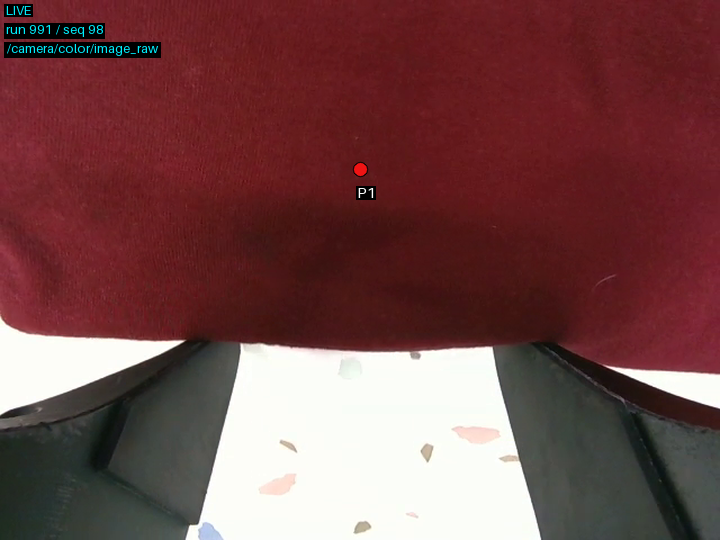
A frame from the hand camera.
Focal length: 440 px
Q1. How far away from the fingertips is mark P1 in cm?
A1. Looks like 6.2 cm.

